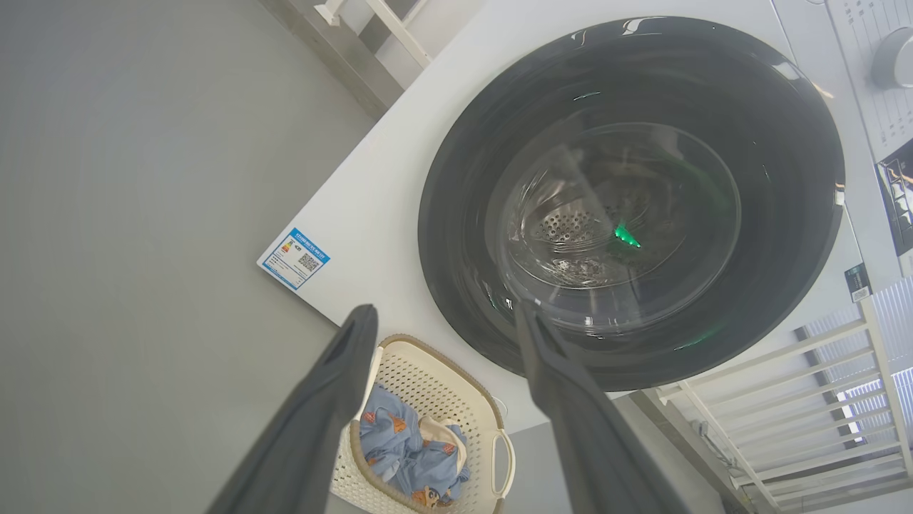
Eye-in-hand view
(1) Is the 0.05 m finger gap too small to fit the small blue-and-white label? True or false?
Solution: True
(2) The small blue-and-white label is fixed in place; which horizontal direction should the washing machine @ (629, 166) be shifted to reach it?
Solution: Left
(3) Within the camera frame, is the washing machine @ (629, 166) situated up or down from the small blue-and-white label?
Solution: Up
